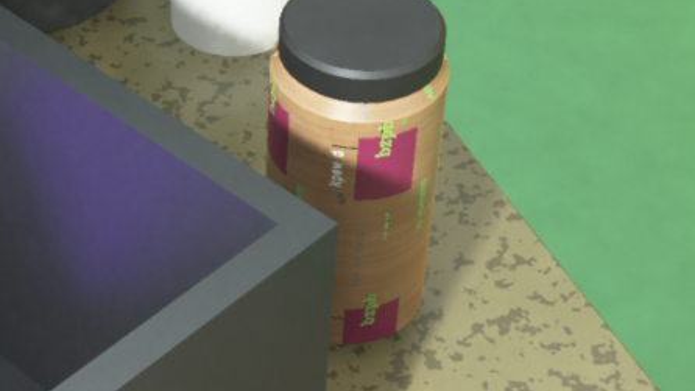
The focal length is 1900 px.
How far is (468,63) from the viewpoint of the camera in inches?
87.91

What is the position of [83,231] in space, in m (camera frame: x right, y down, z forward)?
(-0.091, 0.012, 0.654)

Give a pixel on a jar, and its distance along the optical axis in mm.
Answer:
(362,137), 685 mm

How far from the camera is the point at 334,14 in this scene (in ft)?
2.273

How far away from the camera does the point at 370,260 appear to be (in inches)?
28.69

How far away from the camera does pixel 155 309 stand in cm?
64.7

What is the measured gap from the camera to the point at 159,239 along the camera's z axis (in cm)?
62.2

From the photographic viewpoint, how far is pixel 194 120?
0.863 metres

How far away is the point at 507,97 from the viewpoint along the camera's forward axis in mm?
2191

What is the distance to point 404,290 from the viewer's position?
2.467 feet
